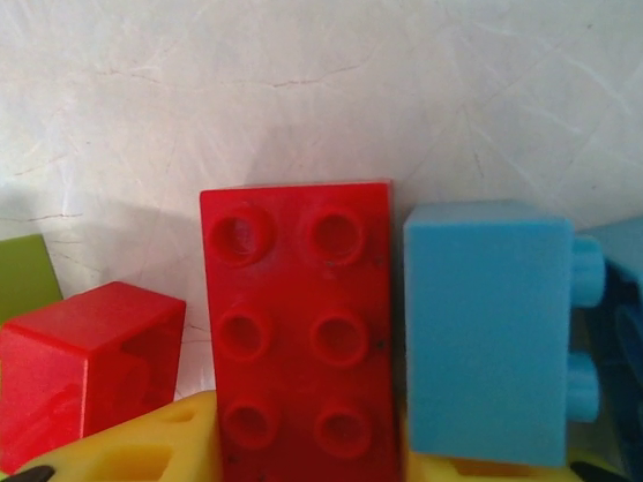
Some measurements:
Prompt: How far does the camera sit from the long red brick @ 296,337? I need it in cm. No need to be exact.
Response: I'd say 8 cm.

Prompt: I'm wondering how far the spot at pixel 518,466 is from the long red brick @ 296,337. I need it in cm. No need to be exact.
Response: Just about 4 cm.

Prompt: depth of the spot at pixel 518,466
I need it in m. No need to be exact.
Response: 0.06 m, roughly.

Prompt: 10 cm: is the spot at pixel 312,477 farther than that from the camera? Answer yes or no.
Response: No

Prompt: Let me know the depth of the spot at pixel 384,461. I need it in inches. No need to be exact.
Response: About 3 in.

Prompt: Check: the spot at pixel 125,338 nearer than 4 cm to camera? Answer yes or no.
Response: No

